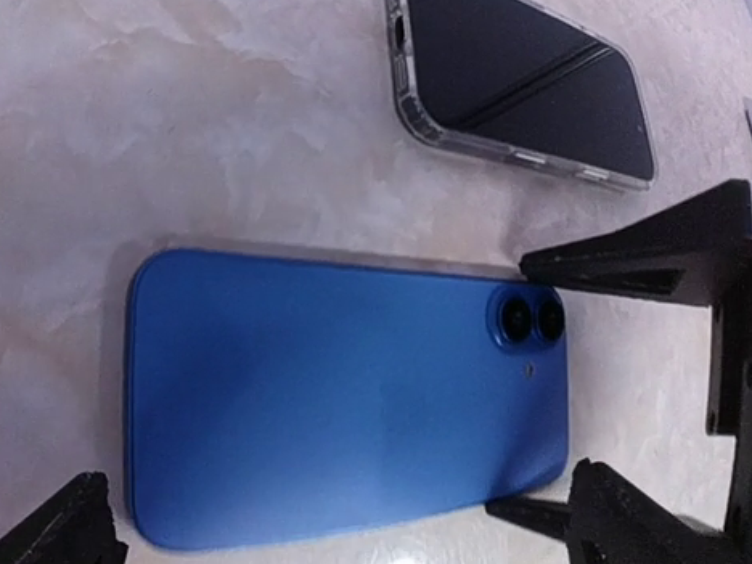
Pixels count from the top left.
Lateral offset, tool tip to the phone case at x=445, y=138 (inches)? 1.4 right
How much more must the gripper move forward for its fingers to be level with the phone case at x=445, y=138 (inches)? 4.2
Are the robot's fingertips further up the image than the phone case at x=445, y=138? no
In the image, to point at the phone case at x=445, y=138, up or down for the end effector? up
